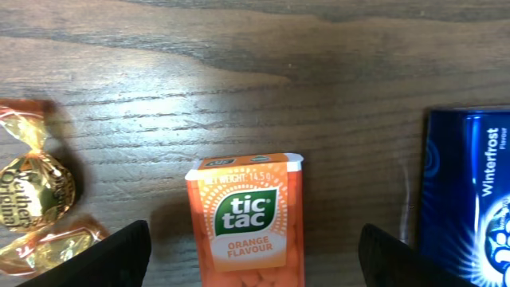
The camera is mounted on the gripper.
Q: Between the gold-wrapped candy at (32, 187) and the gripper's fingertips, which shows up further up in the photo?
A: the gold-wrapped candy at (32, 187)
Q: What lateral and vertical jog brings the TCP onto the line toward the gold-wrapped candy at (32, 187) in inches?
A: left 2.8 in, up 1.0 in
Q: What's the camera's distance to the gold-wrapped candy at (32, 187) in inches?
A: approx. 3.3 in
